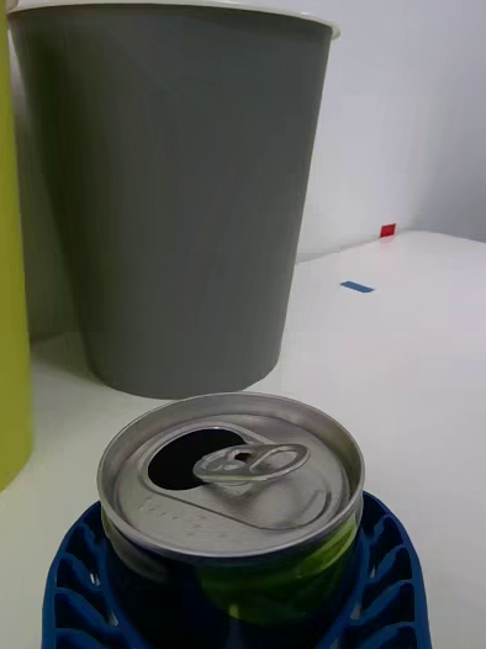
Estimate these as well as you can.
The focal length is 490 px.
So which is further, point (19, 592) or point (258, 112)?
Answer:
Point (258, 112).
So which is further, point (6, 513) or point (301, 94)?
Answer:
Point (301, 94).
So which is further, point (133, 269) or point (223, 110)?
Answer:
Point (133, 269).
Find the distance between point (154, 206) and the camera.
Answer:
27.4 cm.
Give an estimate of the distance between point (301, 94) and point (154, 206).
Answer:
10.6 cm.
What's the 3D distance point (6, 513) to point (133, 269)?
Answer:
14.9 cm.
